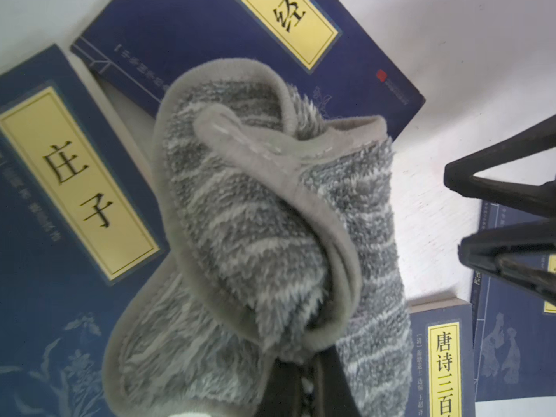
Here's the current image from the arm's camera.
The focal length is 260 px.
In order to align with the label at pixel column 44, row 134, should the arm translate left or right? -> left
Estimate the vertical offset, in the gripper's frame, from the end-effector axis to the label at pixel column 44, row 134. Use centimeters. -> The gripper should go 5.0 centimeters up.
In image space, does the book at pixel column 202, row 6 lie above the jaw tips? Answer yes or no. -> Yes.
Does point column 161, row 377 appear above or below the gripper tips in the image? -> Point column 161, row 377 appears below the gripper tips in the image.
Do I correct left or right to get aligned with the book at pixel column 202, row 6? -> My answer: left.
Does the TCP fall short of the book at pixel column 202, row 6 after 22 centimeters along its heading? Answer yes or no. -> No.
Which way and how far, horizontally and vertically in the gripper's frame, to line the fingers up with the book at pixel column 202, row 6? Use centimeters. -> The gripper should go 6.6 centimeters left and 10.6 centimeters up.
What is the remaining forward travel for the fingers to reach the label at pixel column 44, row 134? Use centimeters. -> I'd say 6.1 centimeters.
